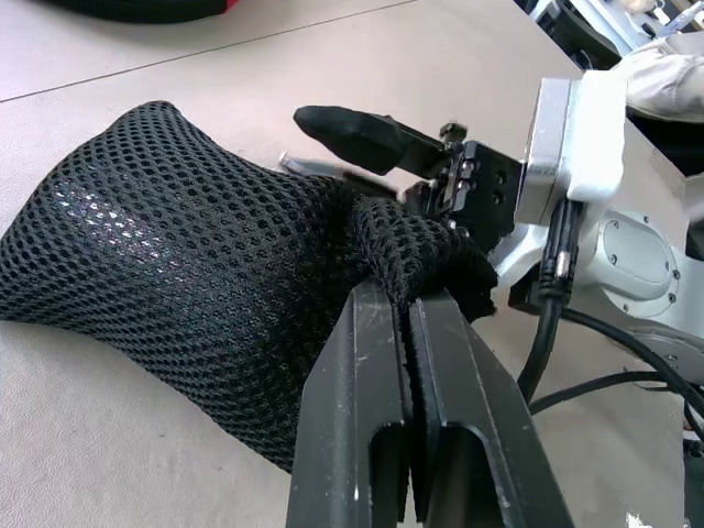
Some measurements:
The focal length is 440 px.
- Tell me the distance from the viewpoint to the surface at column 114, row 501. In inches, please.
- 5.2 inches, roughly.
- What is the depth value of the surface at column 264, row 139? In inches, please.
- 9.5 inches from the camera.
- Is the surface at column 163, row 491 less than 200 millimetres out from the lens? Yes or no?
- yes
